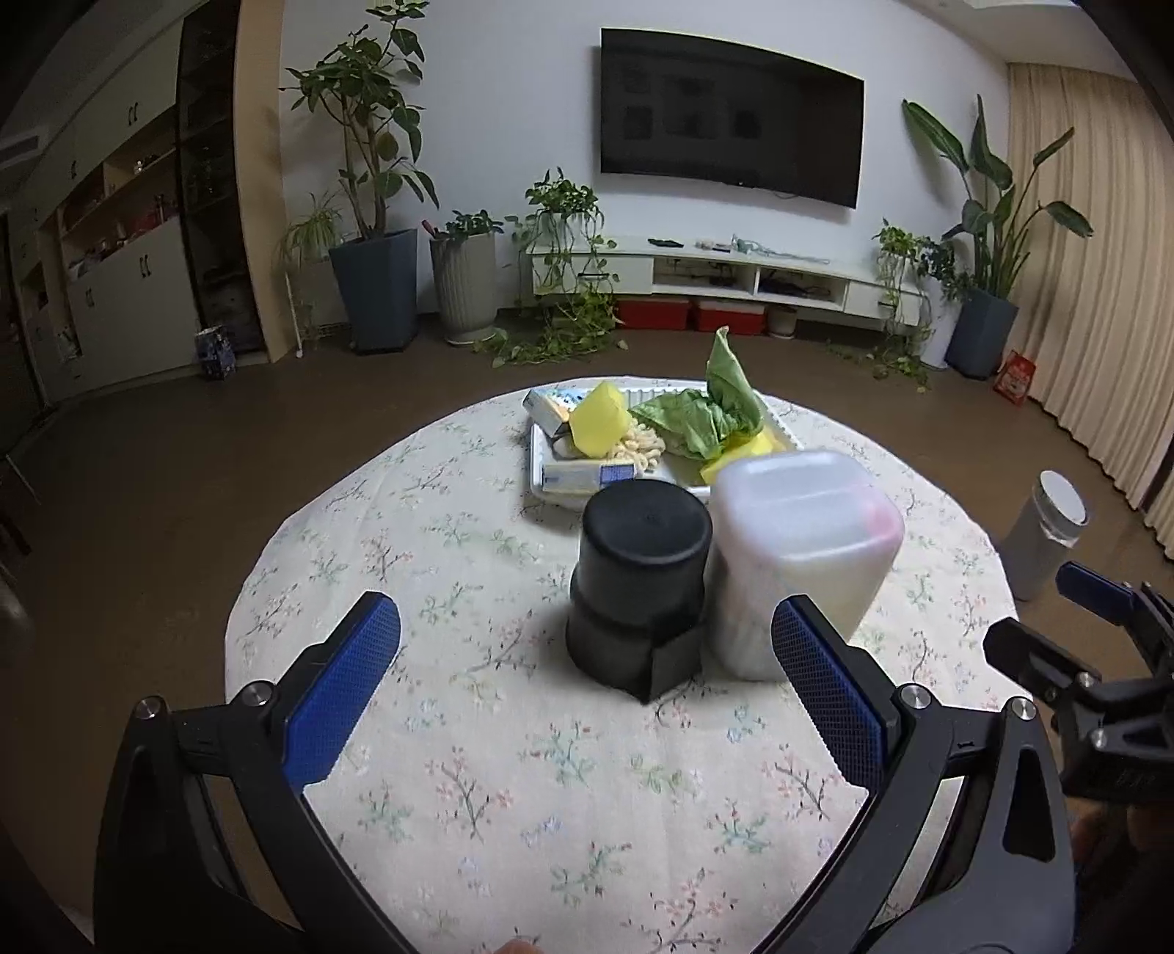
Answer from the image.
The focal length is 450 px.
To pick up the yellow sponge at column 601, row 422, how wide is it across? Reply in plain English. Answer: Close to 62 mm.
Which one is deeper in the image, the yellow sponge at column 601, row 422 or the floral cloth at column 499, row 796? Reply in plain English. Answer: That would be the yellow sponge.
